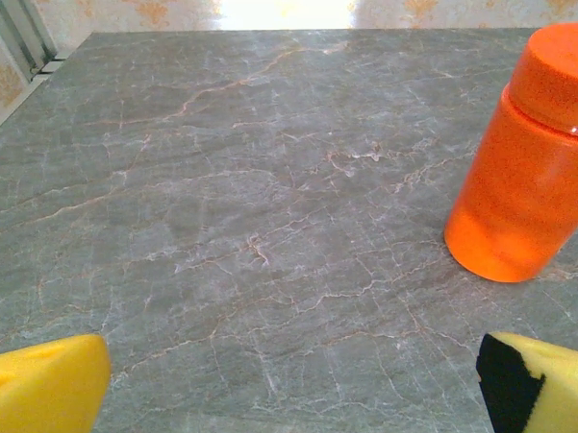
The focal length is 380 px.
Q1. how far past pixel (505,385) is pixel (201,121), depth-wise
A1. About 22 cm.

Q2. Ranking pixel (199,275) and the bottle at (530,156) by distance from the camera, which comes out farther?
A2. Pixel (199,275).

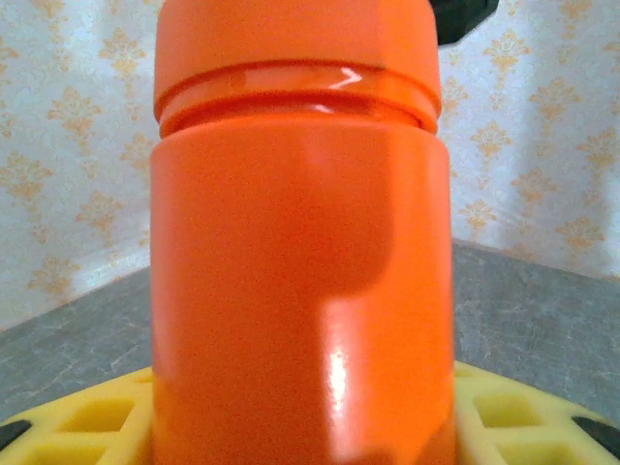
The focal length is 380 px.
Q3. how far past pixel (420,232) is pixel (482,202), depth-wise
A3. About 57 cm.

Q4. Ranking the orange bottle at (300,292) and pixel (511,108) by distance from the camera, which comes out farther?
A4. Pixel (511,108).

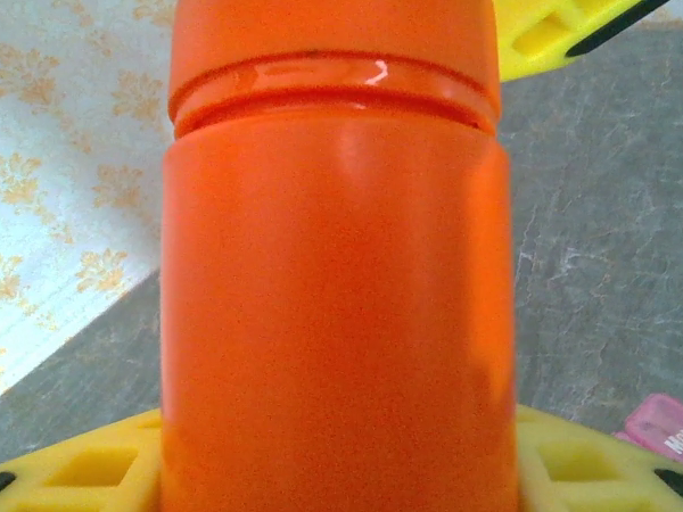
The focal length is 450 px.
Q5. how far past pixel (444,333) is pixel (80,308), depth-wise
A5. About 42 cm.

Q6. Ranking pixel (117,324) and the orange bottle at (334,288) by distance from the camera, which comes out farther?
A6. Pixel (117,324).

